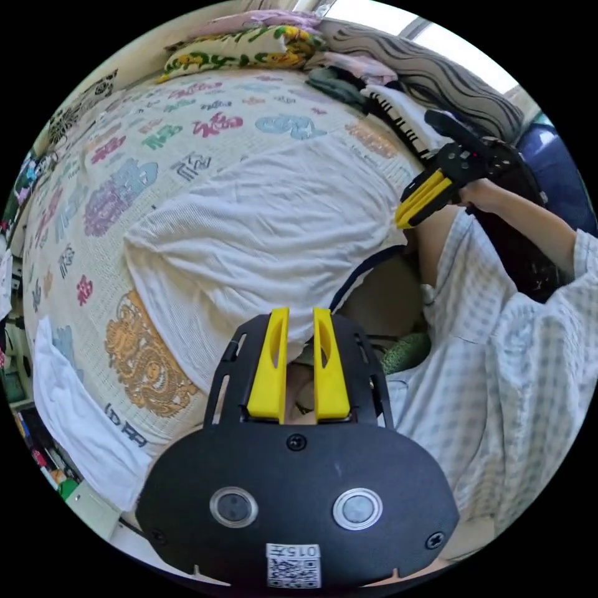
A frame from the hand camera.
i need the depth for point (448, 253)
Report lengths in centimeters.
26.1 centimetres, roughly.
What's the z-distance of point (242, 197) from the camera? Report lengths in centimeters.
The camera is 22.1 centimetres from point (242, 197).
Find which of point (227, 332) and point (359, 159) lies farther from the camera.
Point (359, 159) is further away.
Measure how far point (359, 159) and point (176, 235) are from each other. Report lengths in centimeters.
I get 39.0 centimetres.
what depth is point (176, 235) at
Report lengths in centimeters.
Somewhere near 19.1 centimetres.
How far does the camera sit from point (162, 351)? Report lengths in centimeters.
Its depth is about 17.6 centimetres.
Estimate, in the real 3D scene, the distance from point (389, 227) to point (242, 197). Report lengths in centimeters.
About 27.8 centimetres apart.
What's the camera depth reading for point (389, 227)? Report lengths in centimeters.
It's about 30.8 centimetres away.
